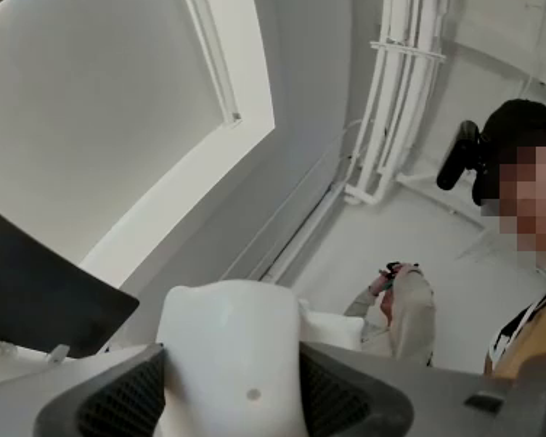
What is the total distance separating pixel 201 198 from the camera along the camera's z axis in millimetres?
648

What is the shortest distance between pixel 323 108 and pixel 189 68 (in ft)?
2.654

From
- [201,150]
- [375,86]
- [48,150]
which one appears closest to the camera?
[48,150]

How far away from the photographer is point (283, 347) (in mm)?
78

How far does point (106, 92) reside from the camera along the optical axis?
432mm

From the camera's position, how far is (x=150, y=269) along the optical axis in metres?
0.569

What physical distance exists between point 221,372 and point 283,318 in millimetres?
33

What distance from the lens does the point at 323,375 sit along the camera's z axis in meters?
0.065

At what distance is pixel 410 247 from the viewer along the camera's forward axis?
85.77 inches

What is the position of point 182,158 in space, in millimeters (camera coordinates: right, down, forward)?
(-324, -226, 752)

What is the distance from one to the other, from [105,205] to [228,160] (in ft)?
1.418

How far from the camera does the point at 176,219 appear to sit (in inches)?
23.84

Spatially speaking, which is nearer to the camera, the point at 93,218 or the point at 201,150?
the point at 93,218

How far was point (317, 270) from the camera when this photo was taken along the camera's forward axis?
2090mm

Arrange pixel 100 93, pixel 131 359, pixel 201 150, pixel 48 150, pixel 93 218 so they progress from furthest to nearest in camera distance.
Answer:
pixel 201 150, pixel 93 218, pixel 100 93, pixel 48 150, pixel 131 359

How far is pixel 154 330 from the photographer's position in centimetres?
73.9

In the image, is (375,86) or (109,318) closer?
(109,318)

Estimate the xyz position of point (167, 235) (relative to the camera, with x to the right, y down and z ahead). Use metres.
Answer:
(-0.303, 0.047, 0.584)

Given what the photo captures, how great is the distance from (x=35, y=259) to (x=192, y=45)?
0.728 meters

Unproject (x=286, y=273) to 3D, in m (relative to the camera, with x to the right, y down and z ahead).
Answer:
(0.120, 0.446, 1.765)

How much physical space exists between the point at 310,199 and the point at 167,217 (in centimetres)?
126.2

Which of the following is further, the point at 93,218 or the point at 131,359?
the point at 93,218

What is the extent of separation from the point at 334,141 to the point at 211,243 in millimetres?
1253
